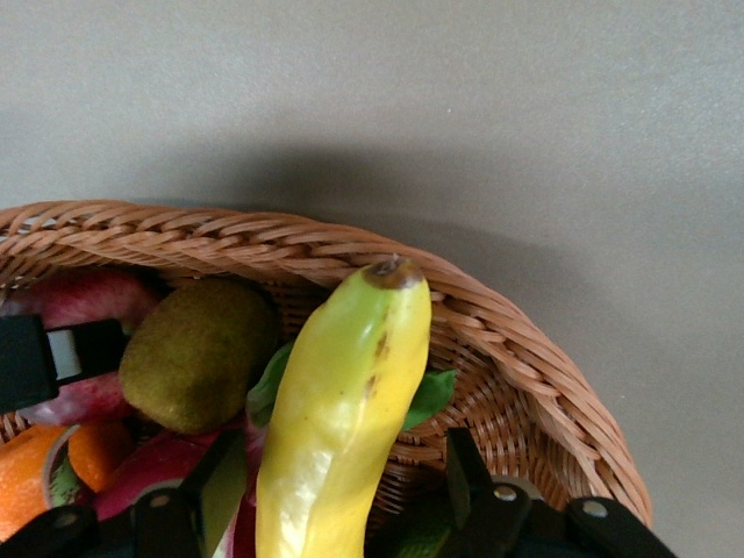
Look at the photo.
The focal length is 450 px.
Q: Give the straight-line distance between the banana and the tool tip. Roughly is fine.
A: From the fingertips, the distance to the banana comes to 5 cm.
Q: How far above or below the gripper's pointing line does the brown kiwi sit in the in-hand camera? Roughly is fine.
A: The up/down offset of the brown kiwi from the tool axis, in the gripper's frame, is 3 cm up.
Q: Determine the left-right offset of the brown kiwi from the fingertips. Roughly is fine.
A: Lining my fingers up with the brown kiwi takes a sideways move of 6 cm left.
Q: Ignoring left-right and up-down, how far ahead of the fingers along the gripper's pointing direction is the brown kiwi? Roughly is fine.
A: The approach depth from the fingertips to the brown kiwi is about 2 cm.
